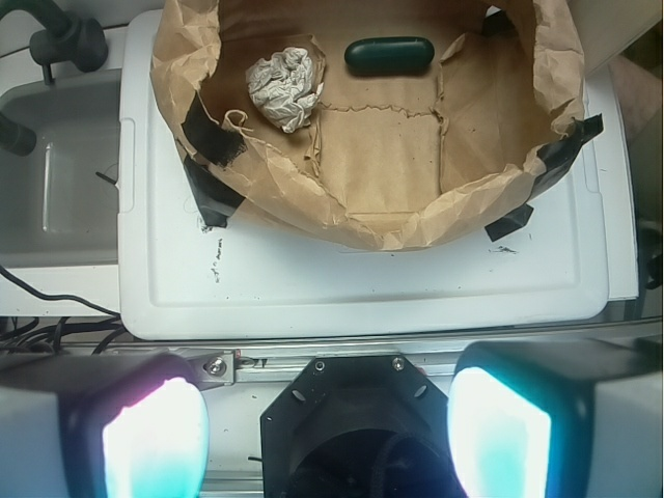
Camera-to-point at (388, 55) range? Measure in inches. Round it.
11
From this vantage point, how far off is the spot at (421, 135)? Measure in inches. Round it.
11
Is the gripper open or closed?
Open
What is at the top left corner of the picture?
It is a dark faucet over a grey sink.
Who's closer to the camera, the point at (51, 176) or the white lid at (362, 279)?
white lid
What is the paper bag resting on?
A white plastic lid or tray
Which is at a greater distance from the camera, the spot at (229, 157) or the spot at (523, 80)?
spot at (523, 80)
